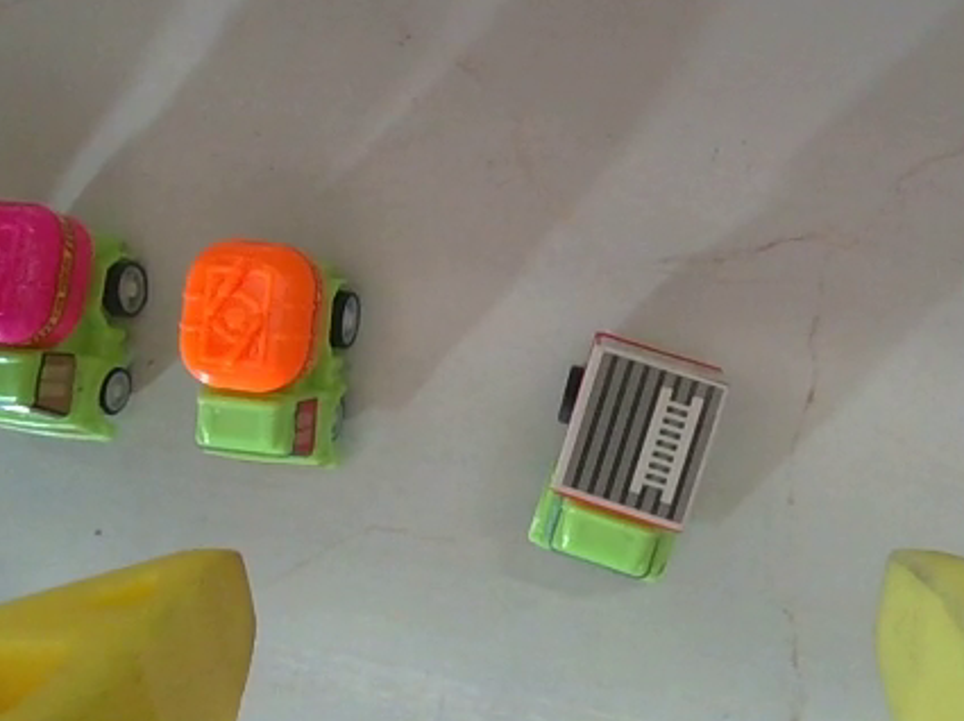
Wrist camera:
Left or right: where is the orange-topped car @ (x=266, y=350) relative to the jaws?
Answer:
Left
Tell the distance of the fingers tips to the magenta-topped car @ (x=39, y=320). No need to be exact.
Answer:
5 inches
The grey-striped car @ (x=638, y=456) closer than 1 inch to the fingertips? Answer yes or no.
Answer:
No
Report the distance the orange-topped car @ (x=266, y=350) lies ahead of the fingertips along the gripper's heading. No need to be exact.
Answer:
3 inches
